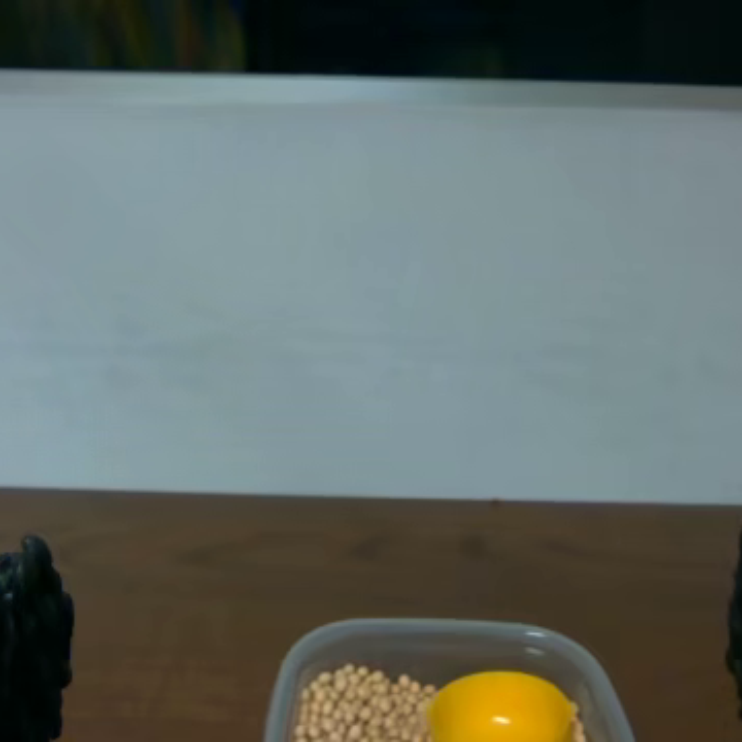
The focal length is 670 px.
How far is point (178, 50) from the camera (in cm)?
53.7
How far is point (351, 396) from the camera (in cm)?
61.5
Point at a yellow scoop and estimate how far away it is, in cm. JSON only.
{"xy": [497, 707], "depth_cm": 32.1}
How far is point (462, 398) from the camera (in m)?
0.615
